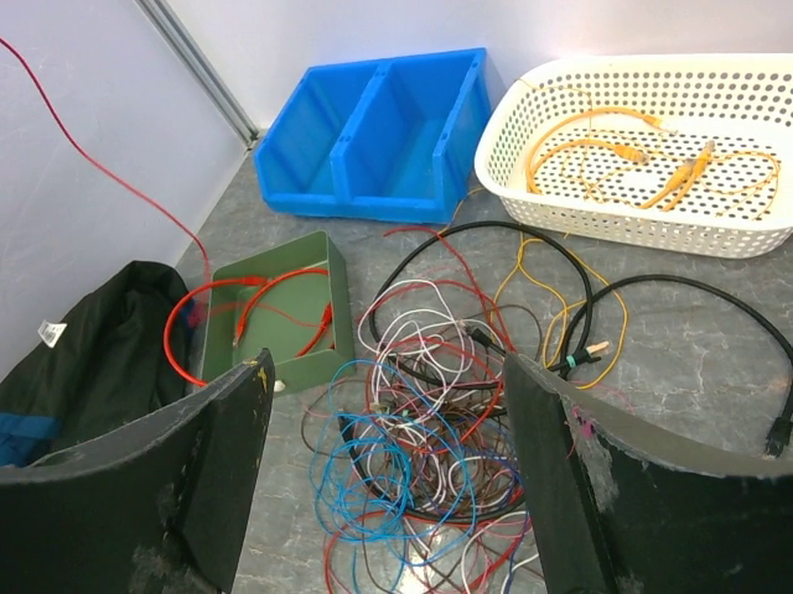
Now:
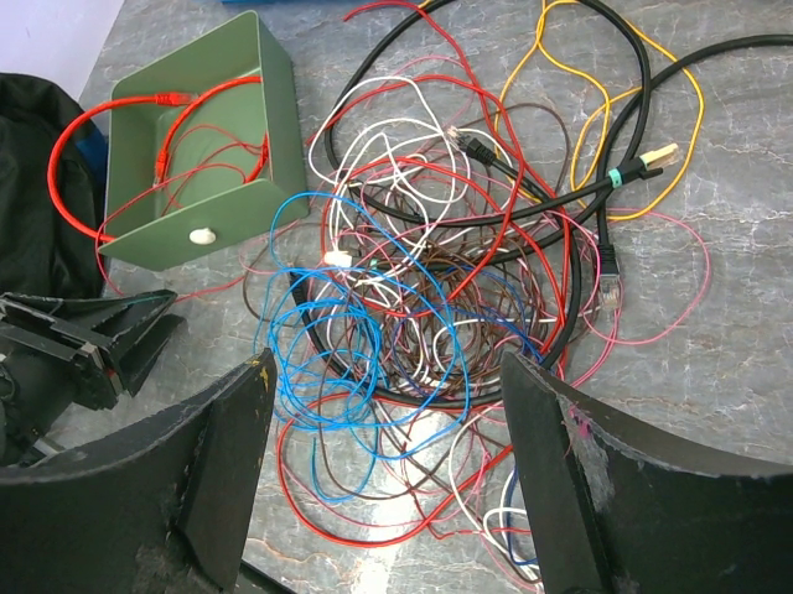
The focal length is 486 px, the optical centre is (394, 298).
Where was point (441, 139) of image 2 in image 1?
[453, 325]
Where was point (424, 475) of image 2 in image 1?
[441, 579]
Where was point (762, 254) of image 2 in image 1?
[670, 417]
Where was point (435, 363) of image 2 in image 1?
[450, 489]
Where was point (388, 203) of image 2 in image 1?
[415, 369]
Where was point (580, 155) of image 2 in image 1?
[549, 342]
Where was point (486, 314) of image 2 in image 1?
[486, 453]
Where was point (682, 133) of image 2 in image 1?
[614, 332]
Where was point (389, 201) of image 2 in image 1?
[416, 367]
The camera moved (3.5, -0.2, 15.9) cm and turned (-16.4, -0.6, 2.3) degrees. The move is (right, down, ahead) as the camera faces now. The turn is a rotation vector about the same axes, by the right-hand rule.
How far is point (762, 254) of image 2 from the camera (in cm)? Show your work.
Match in image 1: (670, 417)
Lens distortion: small
Corrected for the turn = (670, 417) rotated by (16.4, 0.6, -2.3) degrees = (672, 265)
Shift in x = 672 - 762 = -90 px
Pixels from centre = 672 - 394 = 278 px
Depth = (focal length * move right - pixels from centre * move ahead) / shift = (486 * 3.5 - 278 * 15.9) / (-90) = (1701 - 4420.2) / (-90) = -2719.2 / (-90) = 30.2 cm
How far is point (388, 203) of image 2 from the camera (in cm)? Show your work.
Match in image 1: (415, 369)
Lens distortion: small
Corrected for the turn = (415, 369) rotated by (16.4, 0.6, -2.3) degrees = (420, 228)
Shift in x = 420 - 388 = 32 px
Pixels from centre = 420 - 394 = 26 px
Depth = (focal length * move right - pixels from centre * move ahead) / shift = (486 * 3.5 - 26 * 15.9) / 32 = (1701 - 413.4) / 32 = 1287.6 / 32 = 40.2 cm
